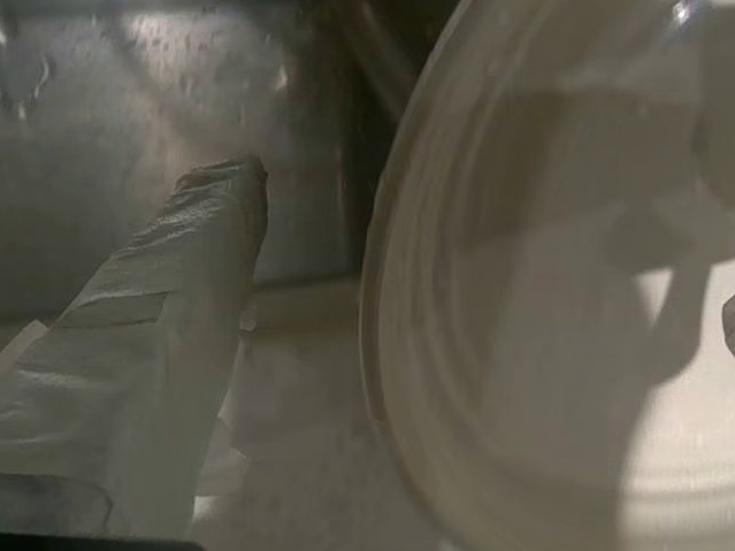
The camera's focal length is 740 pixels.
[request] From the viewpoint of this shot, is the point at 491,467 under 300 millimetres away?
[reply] yep
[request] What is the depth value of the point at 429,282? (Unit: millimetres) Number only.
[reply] 139
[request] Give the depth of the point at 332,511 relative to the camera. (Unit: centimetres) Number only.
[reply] 19
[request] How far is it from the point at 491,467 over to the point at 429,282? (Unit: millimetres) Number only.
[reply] 55
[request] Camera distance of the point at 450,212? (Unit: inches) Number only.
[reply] 5
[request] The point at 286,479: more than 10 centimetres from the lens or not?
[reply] yep
